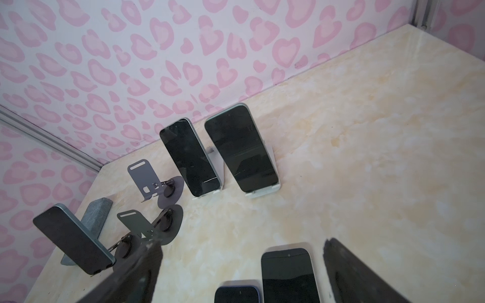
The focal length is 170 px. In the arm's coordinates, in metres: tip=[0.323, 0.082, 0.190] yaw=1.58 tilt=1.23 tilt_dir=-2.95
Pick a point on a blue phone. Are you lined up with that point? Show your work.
Blue phone: at (245, 294)
Where the gripper would land if lowered straight down: (305, 283)
Gap right in the picture ~ -0.083 m
Gap up in the picture ~ -0.008 m
Picture right, in the arm's axes = (cos(yaw), sin(yaw)) = (cos(1.58), sin(1.58)) = (-0.009, 1.000)
Picture up, in the arm's axes = (-sin(yaw), cos(yaw)) = (-1.000, -0.009)
Move = gap right * picture right + gap up * picture up = -0.083 * (-0.009, 1.000) + (-0.008) * (-1.000, -0.009) = (0.009, -0.083) m
Target = tip + move = (0.323, 0.082) + (0.009, -0.083) = (0.332, -0.001) m
Distance to move = sqrt(0.009**2 + (-0.083)**2) = 0.083 m
Lined up (within 0.02 m)? 0.083 >= 0.02, so no
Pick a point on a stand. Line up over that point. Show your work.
Stand: at (258, 193)
Where the gripper would land if lowered straight down: (305, 283)
Gap right in the picture ~ -0.053 m
Gap up in the picture ~ 0.127 m
Picture right, in the arm's axes = (cos(yaw), sin(yaw)) = (cos(1.58), sin(1.58)) = (-0.009, 1.000)
Picture up, in the arm's axes = (-sin(yaw), cos(yaw)) = (-1.000, -0.009)
Move = gap right * picture right + gap up * picture up = -0.053 * (-0.009, 1.000) + 0.127 * (-1.000, -0.009) = (-0.127, -0.054) m
Target = tip + move = (0.323, 0.082) + (-0.127, -0.054) = (0.196, 0.028) m
Distance to move = sqrt((-0.127)**2 + (-0.054)**2) = 0.138 m
Lined up to begin with (within 0.02 m)? 0.138 >= 0.02, so no
